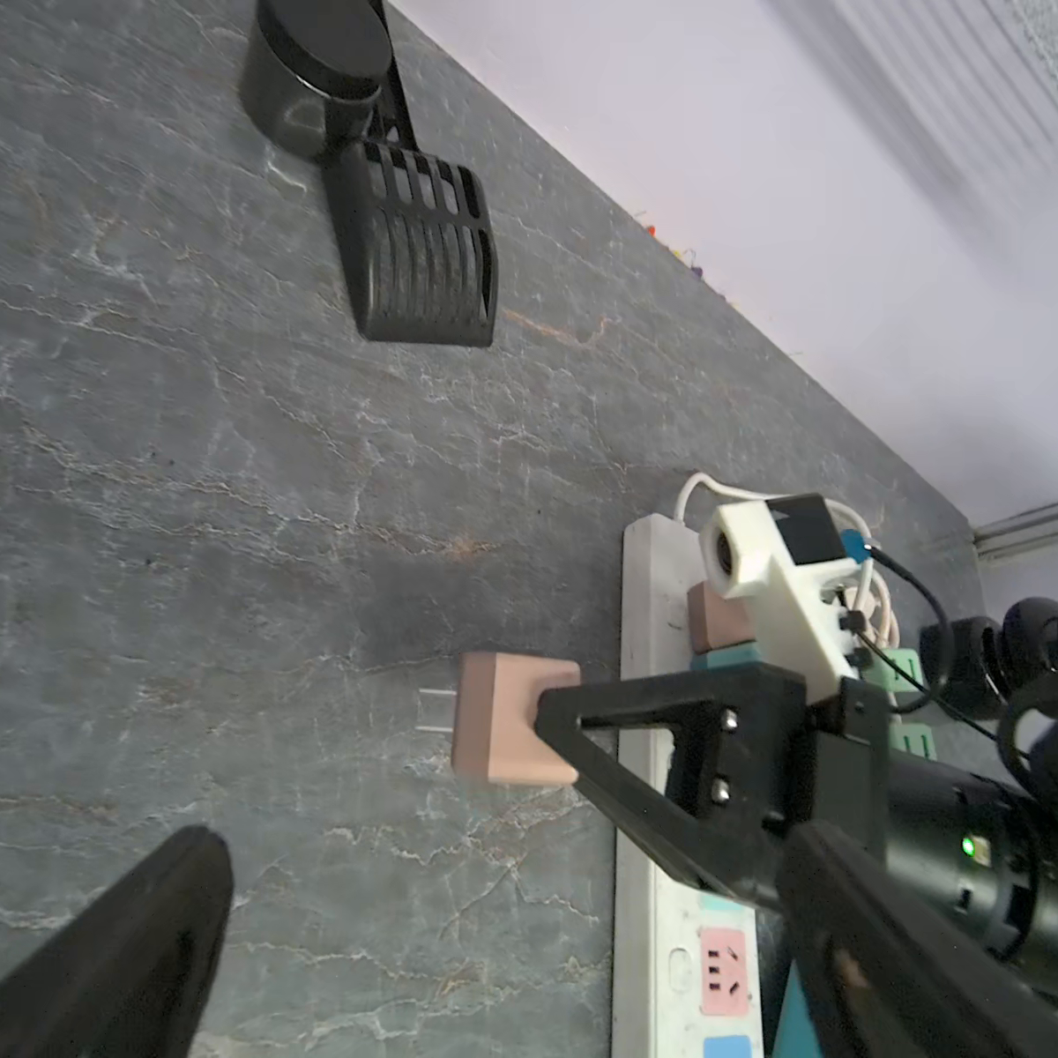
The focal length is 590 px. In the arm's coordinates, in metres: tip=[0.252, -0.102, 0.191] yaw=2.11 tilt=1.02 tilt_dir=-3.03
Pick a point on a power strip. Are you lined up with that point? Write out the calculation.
Power strip: at (677, 923)
Going straight down, the gripper lands at: (238, 828)
Offset right in the image ≈ 0.201 m
Offset up in the image ≈ -0.042 m
Image right, in the arm's axes = (cos(yaw), sin(yaw)) = (cos(2.11), sin(2.11)) = (-0.513, 0.858)
Image up, in the arm's axes = (-sin(yaw), cos(yaw)) = (-0.858, -0.513)
Move = offset right · image right + offset up · image up = 0.201 · (-0.513, 0.858) + (-0.042) · (-0.858, -0.513) = (-0.067, 0.194) m
Goal = tip + move = (0.252, -0.102) + (-0.067, 0.194) = (0.185, 0.092) m
Distance to move = √((-0.067)² + 0.194²) = 0.205 m
Lined up (within 0.02 m)? 0.205 ≥ 0.02, so no
